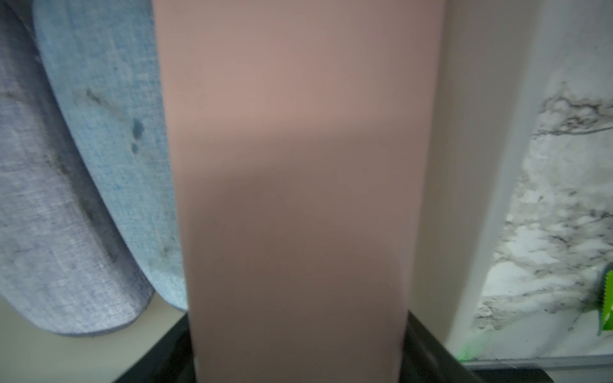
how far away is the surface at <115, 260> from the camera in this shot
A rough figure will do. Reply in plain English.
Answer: Along the camera's viewing axis, the surface at <115, 260> is 4 in out.
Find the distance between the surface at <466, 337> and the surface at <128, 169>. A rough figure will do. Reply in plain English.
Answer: The actual distance between the surface at <466, 337> and the surface at <128, 169> is close to 11 in.
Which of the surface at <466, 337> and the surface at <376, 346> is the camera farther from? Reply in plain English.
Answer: Of the surface at <466, 337> and the surface at <376, 346>, the camera is farther from the surface at <466, 337>.
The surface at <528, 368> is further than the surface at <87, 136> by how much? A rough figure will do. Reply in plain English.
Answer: In this image, the surface at <528, 368> is behind the surface at <87, 136> by roughly 5 in.
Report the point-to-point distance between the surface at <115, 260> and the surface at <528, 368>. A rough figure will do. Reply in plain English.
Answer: Measured point to point, the surface at <115, 260> and the surface at <528, 368> are 14 in apart.
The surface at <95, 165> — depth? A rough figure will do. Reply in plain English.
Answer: From the lens, the surface at <95, 165> is about 4 in away.
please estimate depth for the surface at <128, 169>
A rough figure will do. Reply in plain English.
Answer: The distance between the lens and the surface at <128, 169> is 3 in.
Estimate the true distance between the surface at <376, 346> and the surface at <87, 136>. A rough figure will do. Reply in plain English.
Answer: The distance of the surface at <376, 346> from the surface at <87, 136> is about 5 in.
